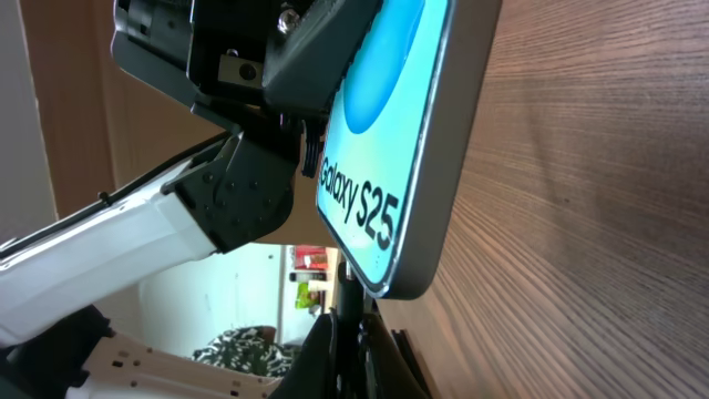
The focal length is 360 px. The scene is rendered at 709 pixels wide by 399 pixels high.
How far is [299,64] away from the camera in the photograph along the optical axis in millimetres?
99

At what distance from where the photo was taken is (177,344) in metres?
2.616

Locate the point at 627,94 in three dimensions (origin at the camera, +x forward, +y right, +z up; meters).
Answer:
(0.191, 0.149, 0.056)

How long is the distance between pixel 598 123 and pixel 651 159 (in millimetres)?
41

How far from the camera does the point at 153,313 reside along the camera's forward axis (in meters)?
2.546

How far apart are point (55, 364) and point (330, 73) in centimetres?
33.1

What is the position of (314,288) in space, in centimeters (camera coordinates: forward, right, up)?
(236.6, -24.2, -59.3)

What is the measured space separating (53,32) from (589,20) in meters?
0.966

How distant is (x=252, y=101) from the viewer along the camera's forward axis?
5.40 inches

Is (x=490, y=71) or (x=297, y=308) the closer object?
(x=490, y=71)

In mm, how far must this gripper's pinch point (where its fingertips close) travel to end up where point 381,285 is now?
43

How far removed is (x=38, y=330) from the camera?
26.2cm

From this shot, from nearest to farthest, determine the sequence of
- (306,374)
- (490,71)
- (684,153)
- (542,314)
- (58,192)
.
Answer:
(306,374) → (684,153) → (542,314) → (490,71) → (58,192)

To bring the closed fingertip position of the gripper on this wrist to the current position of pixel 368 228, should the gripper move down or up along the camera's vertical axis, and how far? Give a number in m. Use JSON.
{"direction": "up", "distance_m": 0.029}

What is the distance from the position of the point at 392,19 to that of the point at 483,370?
323 millimetres

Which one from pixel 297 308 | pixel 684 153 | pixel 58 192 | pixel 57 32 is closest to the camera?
pixel 684 153

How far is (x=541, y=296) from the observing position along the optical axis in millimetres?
247

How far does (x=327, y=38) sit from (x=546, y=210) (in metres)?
0.218

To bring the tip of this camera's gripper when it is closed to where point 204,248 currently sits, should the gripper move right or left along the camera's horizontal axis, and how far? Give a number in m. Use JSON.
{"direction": "left", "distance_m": 0.095}

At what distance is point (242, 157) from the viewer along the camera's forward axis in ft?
0.677

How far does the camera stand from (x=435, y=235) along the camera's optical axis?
54 mm

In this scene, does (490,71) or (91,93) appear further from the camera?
(91,93)

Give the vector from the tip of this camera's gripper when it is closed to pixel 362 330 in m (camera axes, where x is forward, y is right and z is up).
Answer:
(-0.011, 0.003, 0.004)

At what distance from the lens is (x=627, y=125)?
7.48 inches

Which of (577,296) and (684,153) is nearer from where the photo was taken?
(684,153)

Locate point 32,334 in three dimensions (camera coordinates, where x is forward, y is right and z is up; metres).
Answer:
(0.264, -0.236, -0.100)

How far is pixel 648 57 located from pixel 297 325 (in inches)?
102.63
